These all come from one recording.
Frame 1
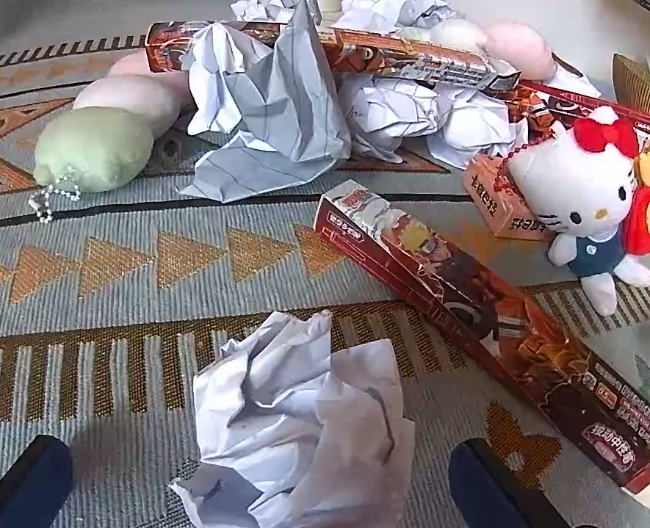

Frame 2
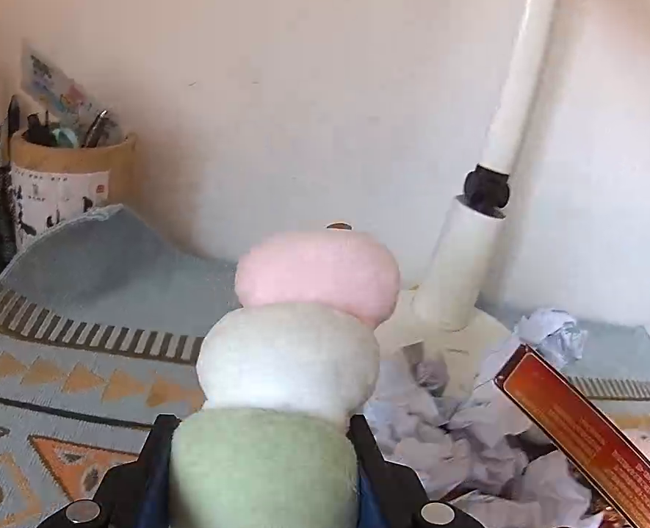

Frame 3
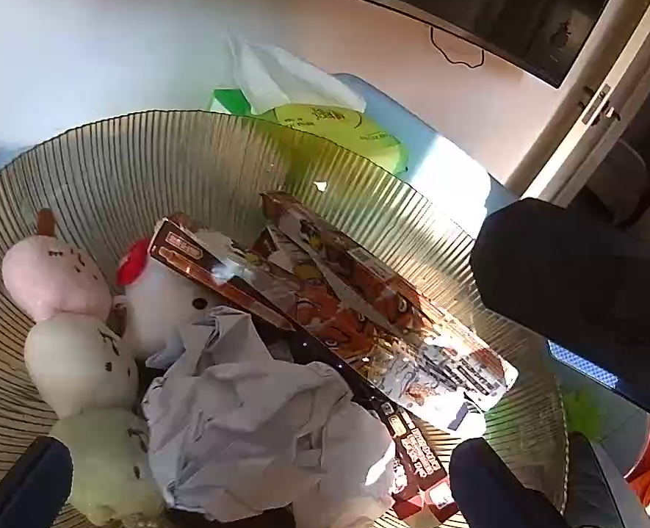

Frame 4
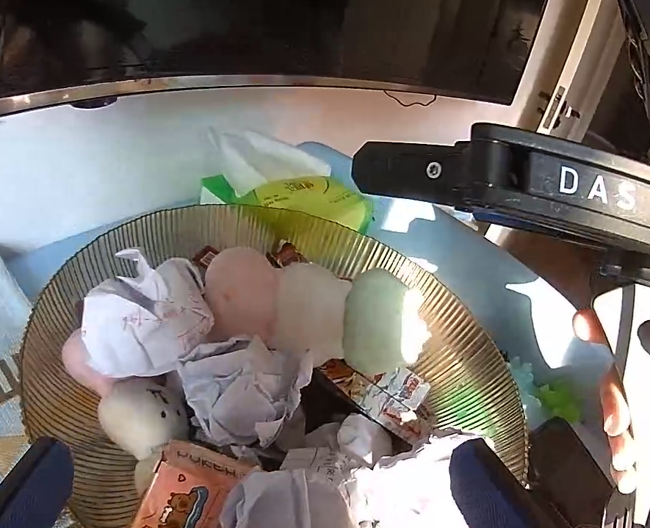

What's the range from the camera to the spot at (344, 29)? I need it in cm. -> 30.9
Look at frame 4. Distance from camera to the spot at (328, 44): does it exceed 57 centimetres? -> No.
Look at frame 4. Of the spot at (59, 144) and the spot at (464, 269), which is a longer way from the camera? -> spot at (464, 269)
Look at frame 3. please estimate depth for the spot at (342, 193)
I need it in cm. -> 28.5
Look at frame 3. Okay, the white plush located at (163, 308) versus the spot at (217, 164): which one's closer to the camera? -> white plush located at (163, 308)
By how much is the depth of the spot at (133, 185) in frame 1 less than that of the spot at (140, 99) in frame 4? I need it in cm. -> 11.2
